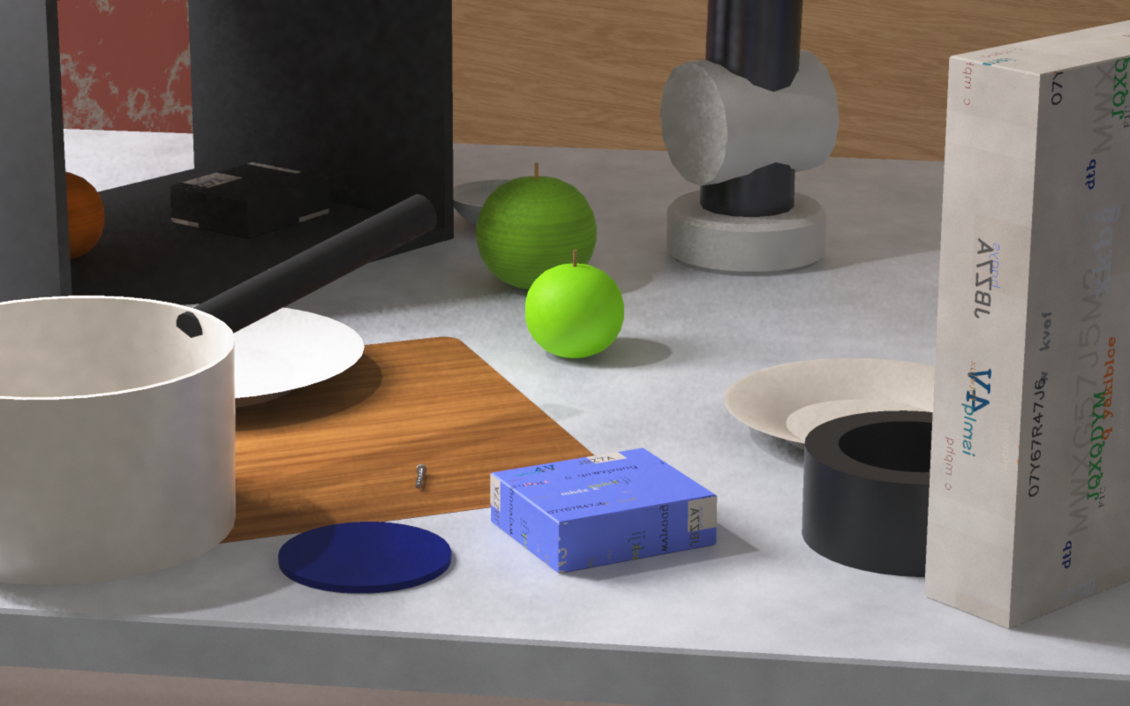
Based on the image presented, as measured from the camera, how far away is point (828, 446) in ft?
4.664

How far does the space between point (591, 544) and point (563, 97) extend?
11.045 feet

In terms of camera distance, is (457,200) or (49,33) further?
(457,200)

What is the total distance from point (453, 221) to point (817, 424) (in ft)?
1.489

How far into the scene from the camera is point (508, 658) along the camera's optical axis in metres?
1.315

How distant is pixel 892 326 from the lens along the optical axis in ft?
5.834

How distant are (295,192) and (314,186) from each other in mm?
20

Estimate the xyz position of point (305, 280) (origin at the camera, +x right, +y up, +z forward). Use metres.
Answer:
(-0.138, 0.039, 1.518)

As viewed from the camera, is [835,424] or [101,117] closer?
[835,424]

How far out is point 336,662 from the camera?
132.7 centimetres

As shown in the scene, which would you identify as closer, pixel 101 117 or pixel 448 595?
pixel 448 595

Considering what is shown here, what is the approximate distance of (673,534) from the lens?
1.411 m

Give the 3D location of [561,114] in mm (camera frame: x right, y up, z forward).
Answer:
(-7, 396, 4729)

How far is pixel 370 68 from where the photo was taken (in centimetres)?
197.1

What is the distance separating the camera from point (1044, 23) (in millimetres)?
4185

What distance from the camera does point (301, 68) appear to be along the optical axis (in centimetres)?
201.7

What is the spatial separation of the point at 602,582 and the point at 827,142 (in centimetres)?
59.3

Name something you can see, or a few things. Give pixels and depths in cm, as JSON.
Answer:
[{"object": "coaster", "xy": [365, 557], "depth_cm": 139.7}]
